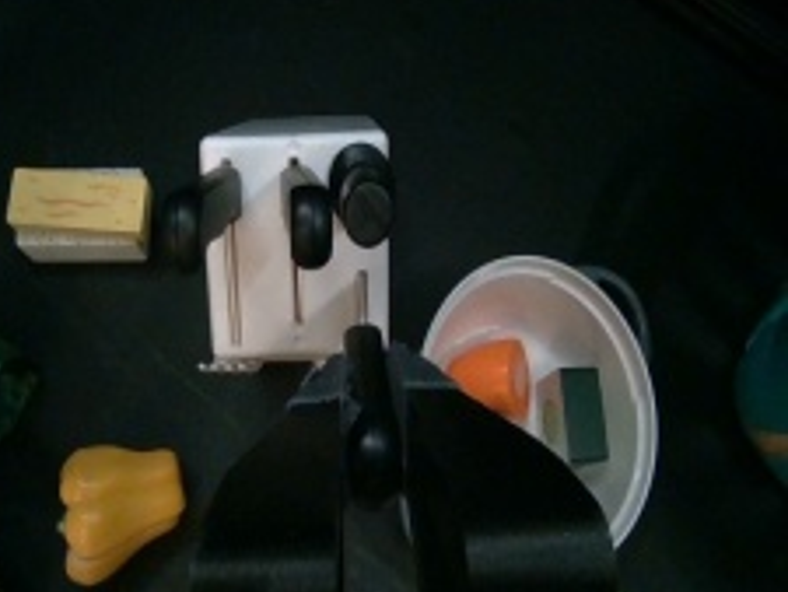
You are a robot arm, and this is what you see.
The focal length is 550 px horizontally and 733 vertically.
Edge to edge, the block near (569, 401) spans 3.3cm.
The block near (569, 401) lies at roughly 29.0cm from the camera.
